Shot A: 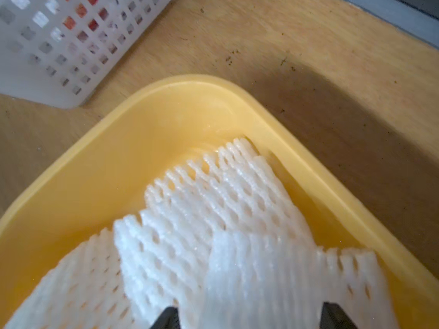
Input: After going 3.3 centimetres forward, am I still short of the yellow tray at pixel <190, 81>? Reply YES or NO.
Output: YES.
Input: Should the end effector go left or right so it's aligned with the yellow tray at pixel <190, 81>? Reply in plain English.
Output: Left!
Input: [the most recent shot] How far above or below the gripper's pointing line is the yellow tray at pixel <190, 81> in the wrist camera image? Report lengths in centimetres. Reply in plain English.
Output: You need 6.7 centimetres up.
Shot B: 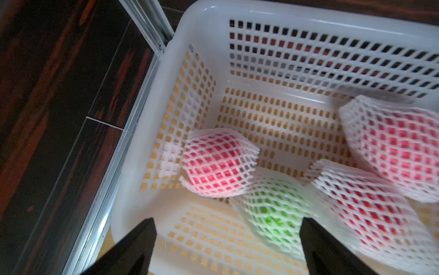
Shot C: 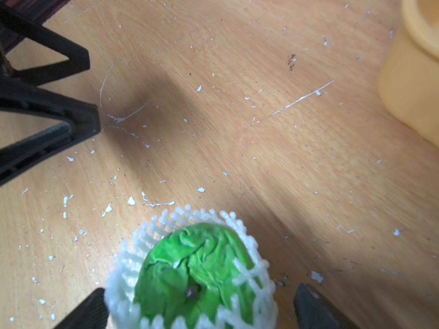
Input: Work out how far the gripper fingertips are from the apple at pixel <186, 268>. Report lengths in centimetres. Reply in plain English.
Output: About 1.4 centimetres.
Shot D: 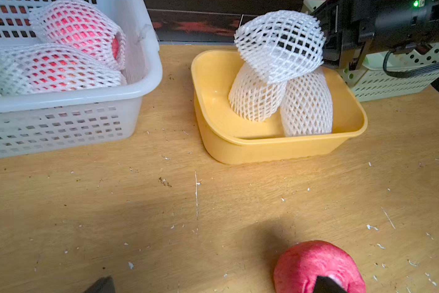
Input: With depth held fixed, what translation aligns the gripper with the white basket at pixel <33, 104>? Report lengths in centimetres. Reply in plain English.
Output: 13.3 centimetres to the left and 5.9 centimetres up in the gripper's own frame.
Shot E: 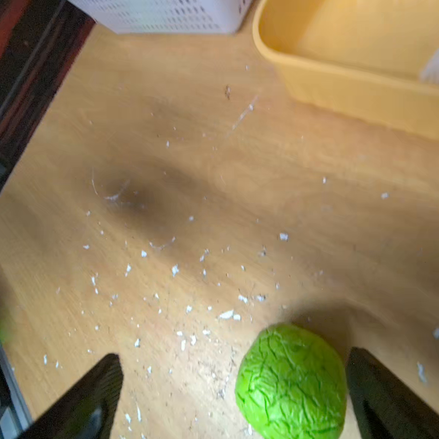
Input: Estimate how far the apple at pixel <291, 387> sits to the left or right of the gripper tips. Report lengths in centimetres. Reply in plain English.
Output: Maybe 3.2 centimetres to the right.
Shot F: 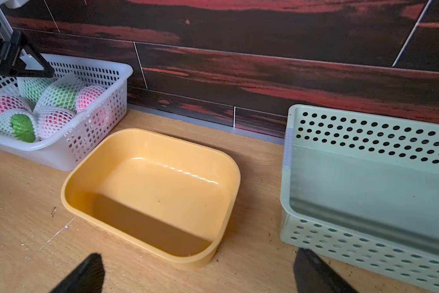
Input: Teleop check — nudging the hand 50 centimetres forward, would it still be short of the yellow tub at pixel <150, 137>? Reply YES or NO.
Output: NO.
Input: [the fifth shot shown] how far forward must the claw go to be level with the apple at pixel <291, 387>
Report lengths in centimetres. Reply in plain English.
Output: Close to 2.0 centimetres.
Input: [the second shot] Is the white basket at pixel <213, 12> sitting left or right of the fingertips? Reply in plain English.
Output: Left.
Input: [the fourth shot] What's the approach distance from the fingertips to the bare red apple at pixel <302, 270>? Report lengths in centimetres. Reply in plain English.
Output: Something like 5.9 centimetres.
